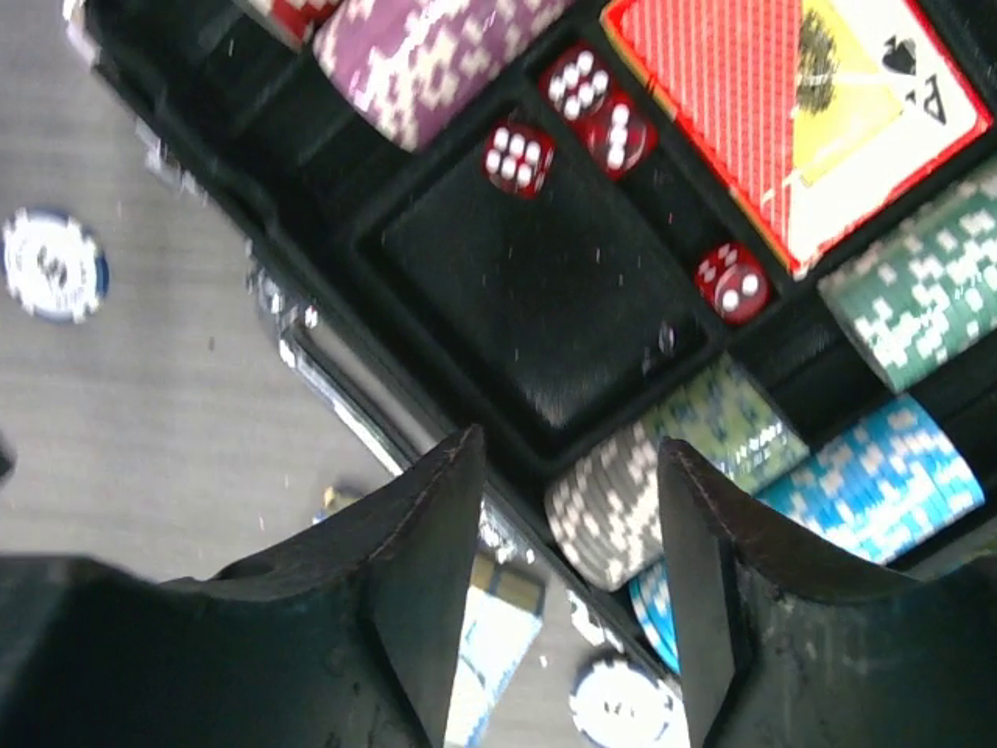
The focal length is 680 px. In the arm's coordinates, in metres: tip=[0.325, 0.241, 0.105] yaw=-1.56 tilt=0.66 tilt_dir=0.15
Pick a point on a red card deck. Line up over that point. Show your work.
Red card deck: at (796, 103)
Spot straight below the gripper: (598, 368)
Error right in the image ≈ 0.056 m
Error up in the image ≈ 0.081 m
Image right, in the arm's axes = (cos(yaw), sin(yaw)) = (cos(-1.56), sin(-1.56)) = (0.011, -1.000)
Image up, in the arm's axes = (-sin(yaw), cos(yaw)) = (1.000, 0.011)
Move = error right × image right + error up × image up = 0.056 × (0.011, -1.000) + 0.081 × (1.000, 0.011) = (0.082, -0.055) m
Target = tip + move = (0.325, 0.241) + (0.082, -0.055) = (0.407, 0.186) m
Length of the move = √(0.082² + (-0.055)²) = 0.099 m
Lined up already (within 0.02 m)? 0.099 ≥ 0.02, so no
